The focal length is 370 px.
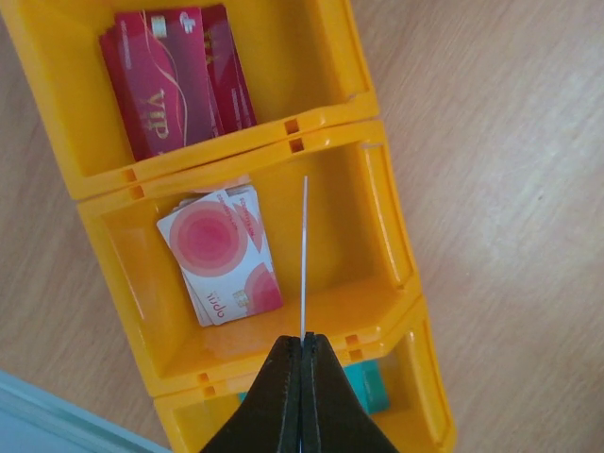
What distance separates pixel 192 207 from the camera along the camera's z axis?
25.3cm

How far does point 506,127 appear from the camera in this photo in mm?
264

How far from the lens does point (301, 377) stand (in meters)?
0.073

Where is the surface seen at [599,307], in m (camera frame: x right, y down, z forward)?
(0.238, 0.066, 0.289)

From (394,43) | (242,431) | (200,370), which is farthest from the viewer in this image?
(394,43)

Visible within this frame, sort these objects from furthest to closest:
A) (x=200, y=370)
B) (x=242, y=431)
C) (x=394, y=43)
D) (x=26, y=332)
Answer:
(x=26, y=332) → (x=394, y=43) → (x=200, y=370) → (x=242, y=431)

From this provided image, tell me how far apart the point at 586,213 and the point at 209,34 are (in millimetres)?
298

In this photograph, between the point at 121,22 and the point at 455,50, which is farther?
the point at 455,50

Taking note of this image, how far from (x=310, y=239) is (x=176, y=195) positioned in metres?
0.100

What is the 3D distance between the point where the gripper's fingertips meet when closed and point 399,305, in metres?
0.145

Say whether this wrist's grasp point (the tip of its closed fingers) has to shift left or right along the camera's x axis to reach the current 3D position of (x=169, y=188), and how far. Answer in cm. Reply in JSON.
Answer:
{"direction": "left", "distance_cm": 7.0}

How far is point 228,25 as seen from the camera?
23.4 centimetres

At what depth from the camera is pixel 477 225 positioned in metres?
0.277

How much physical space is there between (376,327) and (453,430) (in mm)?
131

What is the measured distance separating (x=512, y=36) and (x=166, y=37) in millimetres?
232

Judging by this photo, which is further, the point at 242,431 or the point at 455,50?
the point at 455,50

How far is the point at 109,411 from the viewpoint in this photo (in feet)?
1.006

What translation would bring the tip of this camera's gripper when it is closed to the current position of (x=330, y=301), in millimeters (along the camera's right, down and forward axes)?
(21, 20, 160)

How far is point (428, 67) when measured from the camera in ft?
0.841

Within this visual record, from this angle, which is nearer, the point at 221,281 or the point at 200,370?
the point at 200,370

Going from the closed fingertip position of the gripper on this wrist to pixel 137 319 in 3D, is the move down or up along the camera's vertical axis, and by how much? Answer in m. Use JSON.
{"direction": "down", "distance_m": 0.022}

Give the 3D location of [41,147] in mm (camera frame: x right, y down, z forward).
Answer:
(-189, -56, 267)

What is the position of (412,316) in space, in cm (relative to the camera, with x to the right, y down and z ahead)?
(7.2, 5.9, 23.4)

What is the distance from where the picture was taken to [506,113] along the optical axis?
26.2 centimetres

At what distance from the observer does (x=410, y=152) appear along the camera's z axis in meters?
0.267

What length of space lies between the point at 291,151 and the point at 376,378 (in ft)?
0.646

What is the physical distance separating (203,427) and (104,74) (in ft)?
0.798
